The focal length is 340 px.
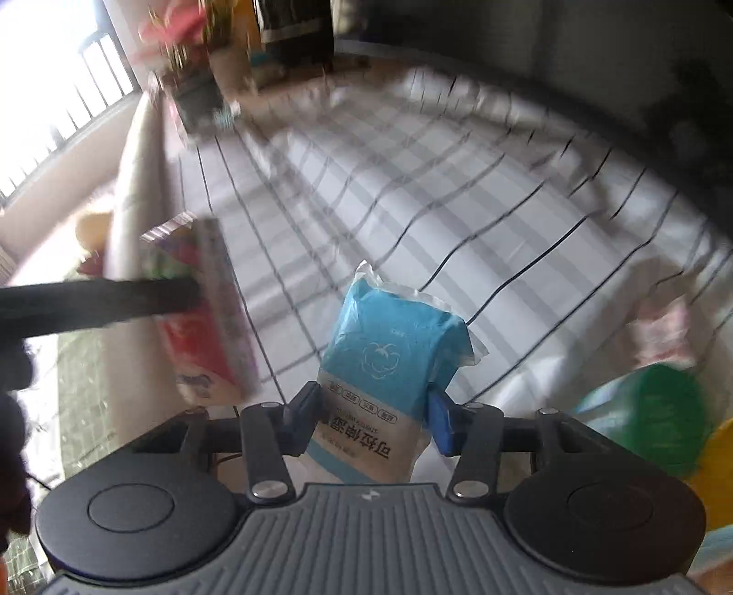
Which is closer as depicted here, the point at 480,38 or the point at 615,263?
the point at 615,263

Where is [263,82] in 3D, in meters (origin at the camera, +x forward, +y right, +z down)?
(0.657, -0.256, -0.541)

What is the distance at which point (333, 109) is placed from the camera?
0.418 m

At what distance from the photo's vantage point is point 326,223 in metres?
0.343

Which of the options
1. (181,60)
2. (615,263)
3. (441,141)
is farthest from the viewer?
(181,60)

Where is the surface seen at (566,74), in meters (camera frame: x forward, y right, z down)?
(0.227, 0.186, -0.221)

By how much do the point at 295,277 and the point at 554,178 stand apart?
0.929 ft

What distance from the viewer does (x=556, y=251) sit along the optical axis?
0.234 m

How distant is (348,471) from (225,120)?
67.5 centimetres

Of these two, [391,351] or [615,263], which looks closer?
[391,351]

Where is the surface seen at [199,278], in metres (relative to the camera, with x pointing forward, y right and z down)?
(0.177, -0.097, -0.017)

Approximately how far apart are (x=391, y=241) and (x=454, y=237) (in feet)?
0.192

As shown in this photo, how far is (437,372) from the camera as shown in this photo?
4.62 inches

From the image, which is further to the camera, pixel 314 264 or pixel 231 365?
pixel 314 264

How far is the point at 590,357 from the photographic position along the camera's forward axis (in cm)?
21.3

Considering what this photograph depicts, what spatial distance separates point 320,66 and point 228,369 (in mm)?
647

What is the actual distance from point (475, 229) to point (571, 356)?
126 mm

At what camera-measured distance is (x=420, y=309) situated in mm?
122

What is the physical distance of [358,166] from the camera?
1.117 feet

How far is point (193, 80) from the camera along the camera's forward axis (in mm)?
472

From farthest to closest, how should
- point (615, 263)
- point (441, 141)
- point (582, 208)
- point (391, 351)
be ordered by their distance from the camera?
point (441, 141) → point (582, 208) → point (615, 263) → point (391, 351)

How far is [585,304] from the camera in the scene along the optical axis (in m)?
0.212

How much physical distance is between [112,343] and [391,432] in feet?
0.922
